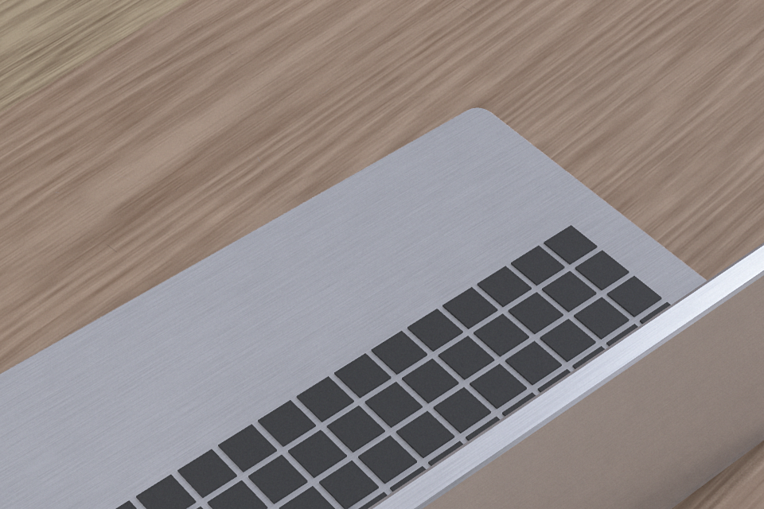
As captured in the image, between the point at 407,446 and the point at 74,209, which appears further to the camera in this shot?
the point at 74,209

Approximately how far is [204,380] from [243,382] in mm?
15

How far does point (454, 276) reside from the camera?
770 millimetres

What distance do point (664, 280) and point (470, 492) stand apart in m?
0.30

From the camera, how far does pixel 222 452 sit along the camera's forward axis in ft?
2.31

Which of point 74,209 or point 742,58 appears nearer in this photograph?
point 74,209

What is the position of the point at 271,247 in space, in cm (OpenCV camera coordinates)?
(-4.7, -0.3, 78.0)

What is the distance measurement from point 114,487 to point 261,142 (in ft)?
0.68

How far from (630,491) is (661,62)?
31.5cm

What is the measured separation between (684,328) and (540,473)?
0.190 feet

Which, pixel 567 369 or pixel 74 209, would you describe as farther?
pixel 74 209

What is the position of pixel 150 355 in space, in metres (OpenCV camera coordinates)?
(-0.093, 0.040, 0.738)

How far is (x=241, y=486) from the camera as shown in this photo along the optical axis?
693 millimetres

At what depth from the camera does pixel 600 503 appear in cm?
60.7

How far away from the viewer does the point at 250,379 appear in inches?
28.73

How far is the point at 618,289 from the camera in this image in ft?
2.51

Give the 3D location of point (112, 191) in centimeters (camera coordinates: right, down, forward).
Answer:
(-11.9, -2.8, 81.9)

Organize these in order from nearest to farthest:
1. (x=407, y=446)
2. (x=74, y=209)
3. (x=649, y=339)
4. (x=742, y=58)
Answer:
(x=649, y=339), (x=407, y=446), (x=74, y=209), (x=742, y=58)

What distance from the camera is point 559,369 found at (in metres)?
0.74

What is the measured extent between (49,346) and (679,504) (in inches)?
10.08

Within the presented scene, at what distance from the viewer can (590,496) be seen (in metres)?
0.59

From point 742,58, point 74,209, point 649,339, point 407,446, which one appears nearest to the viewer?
point 649,339

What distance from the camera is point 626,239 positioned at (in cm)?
78.6
